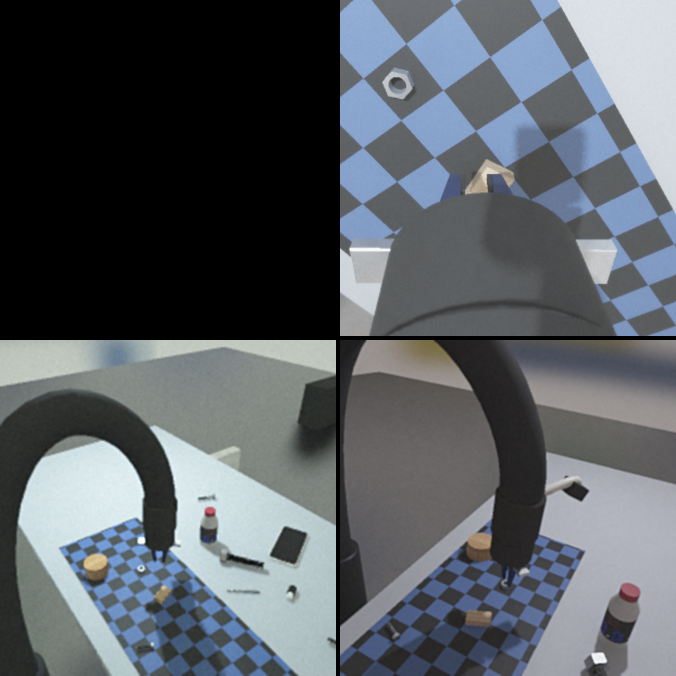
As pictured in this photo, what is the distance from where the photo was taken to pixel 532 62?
0.209 meters

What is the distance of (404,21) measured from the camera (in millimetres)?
187

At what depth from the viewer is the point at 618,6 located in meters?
0.200

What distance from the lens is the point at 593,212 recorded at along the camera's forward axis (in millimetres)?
279

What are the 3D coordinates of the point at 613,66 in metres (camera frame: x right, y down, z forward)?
(0.065, -0.063, 0.219)

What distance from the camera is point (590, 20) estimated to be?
0.202 metres

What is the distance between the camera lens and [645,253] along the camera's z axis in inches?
12.14

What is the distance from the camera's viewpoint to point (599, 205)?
275 mm

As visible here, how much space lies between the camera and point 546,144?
0.241m

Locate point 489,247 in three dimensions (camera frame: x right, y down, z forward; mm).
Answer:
(-5, 20, 86)

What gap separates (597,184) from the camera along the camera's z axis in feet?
0.867
